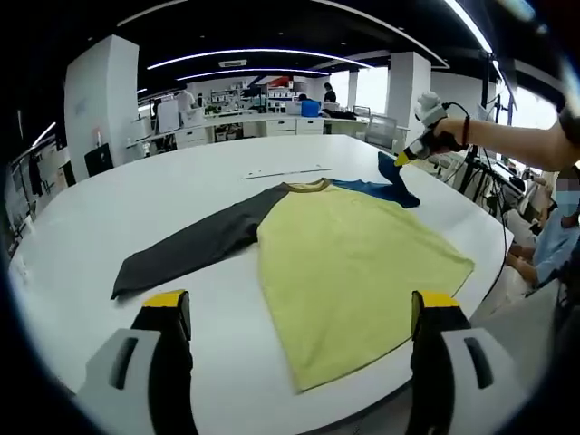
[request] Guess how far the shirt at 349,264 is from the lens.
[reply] 27.7 centimetres.
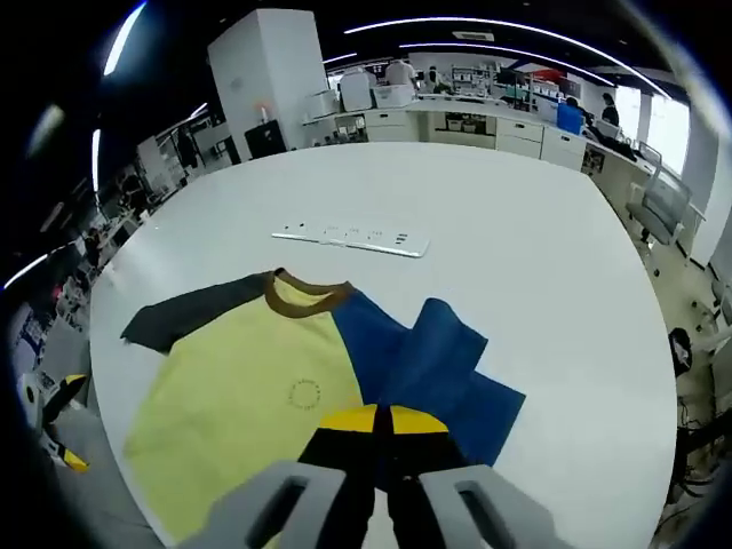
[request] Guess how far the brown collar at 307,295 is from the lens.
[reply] 30.8 centimetres.
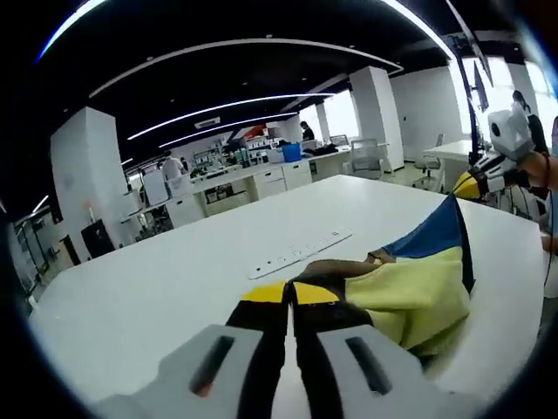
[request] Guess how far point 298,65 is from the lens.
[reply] 307.3 centimetres.
